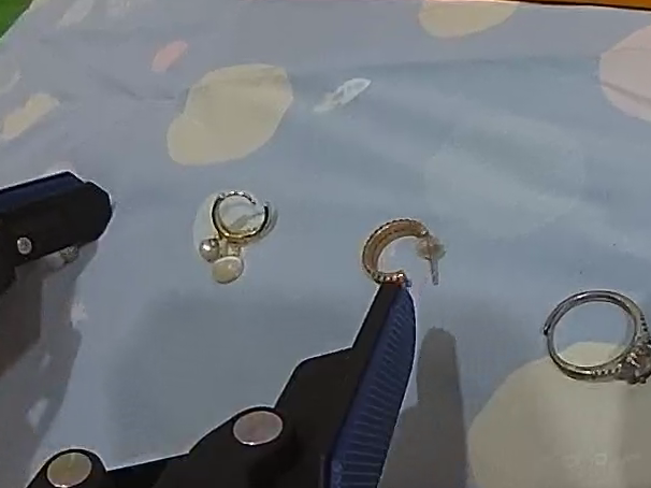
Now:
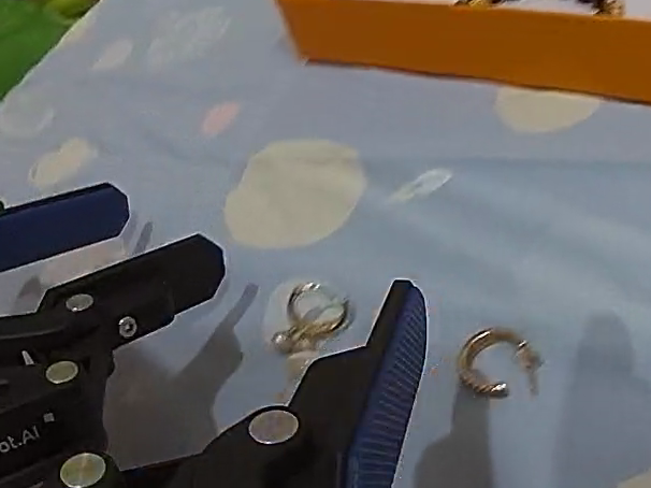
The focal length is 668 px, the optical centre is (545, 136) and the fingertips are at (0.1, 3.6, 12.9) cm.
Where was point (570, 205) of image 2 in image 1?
[483, 102]
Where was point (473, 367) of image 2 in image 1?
[378, 261]
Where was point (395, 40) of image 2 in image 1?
out of view
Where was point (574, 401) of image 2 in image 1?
[476, 292]
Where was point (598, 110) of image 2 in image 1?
[516, 12]
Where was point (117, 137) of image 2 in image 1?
[77, 86]
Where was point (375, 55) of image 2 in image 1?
out of view
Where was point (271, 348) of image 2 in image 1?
[199, 257]
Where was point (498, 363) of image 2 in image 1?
[402, 255]
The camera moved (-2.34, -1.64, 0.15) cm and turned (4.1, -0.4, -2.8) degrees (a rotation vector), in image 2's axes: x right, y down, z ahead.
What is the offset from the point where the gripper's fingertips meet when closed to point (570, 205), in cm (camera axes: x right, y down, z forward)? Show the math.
Same point in image 1: (483, 102)
Lens distortion: small
With the camera's turn undone = (483, 102) rotated by (-4.1, 0.4, 2.8) degrees = (488, 147)
Parallax in x = 488 - 570 = -82 px
Pixels from centre = 488 - 545 = -57 px
Depth = (focal length · move right - pixels from centre · move ahead) / parallax = (668 · (-2.34) - (-57) · 0.15) / (-82) = (-1563.12 - (-8.55)) / (-82) = -1554.57 / (-82) = 19.0 cm
Right of the camera = (x - centre x) · depth / focal length = (570 - 545) · 19.0 / 668 = 0.7 cm
Down from the camera = (y - centre y) · depth / focal length = (205 - 136) · 19.0 / 668 = 2.0 cm
Offset = (right, down, depth) - fingertips = (0.7, 2.0, 19.0) - (0.1, 3.6, 12.9) = (0.6, -1.6, 6.1) cm
Would closing now pinch that exact spot? no
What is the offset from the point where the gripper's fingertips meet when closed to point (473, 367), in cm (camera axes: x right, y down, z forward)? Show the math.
Same point in image 1: (378, 261)
Lens distortion: small
With the camera's turn undone = (378, 261) rotated by (-4.1, 0.4, 2.8) degrees = (373, 303)
Parallax in x = 373 - 473 = -100 px
Pixels from centre = 373 - 545 = -172 px
Depth = (focal length · move right - pixels from centre · move ahead) / parallax = (668 · (-2.34) - (-172) · 0.15) / (-100) = (-1563.12 - (-25.8)) / (-100) = -1537.32 / (-100) = 15.4 cm
Right of the camera ≈ -1.7 cm
Down from the camera ≈ 5.5 cm
Offset = (right, down, depth) - fingertips = (-1.7, 5.5, 15.4) - (0.1, 3.6, 12.9) = (-1.8, 1.9, 2.5) cm
Would closing now pinch that exact spot? no
